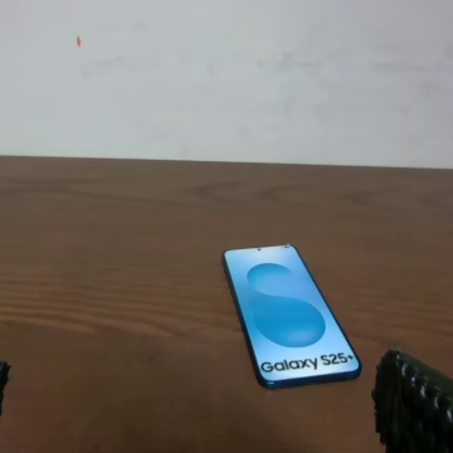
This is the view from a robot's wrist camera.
left/right shift for the phone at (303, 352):
right 3.2 inches
tool tip to the phone along axis:
6.2 inches
